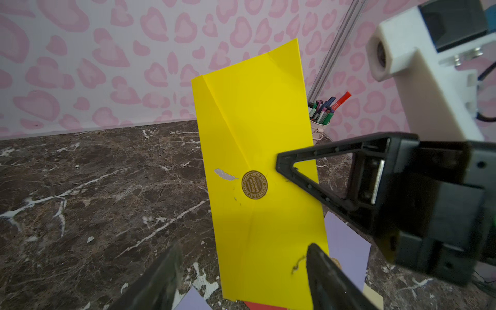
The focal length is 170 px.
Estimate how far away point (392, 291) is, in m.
0.347
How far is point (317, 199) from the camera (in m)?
0.128
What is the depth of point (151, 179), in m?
0.398
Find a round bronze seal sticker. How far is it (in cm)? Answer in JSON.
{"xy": [254, 182], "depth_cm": 15.1}
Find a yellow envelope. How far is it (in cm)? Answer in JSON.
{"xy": [250, 98], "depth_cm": 14.7}
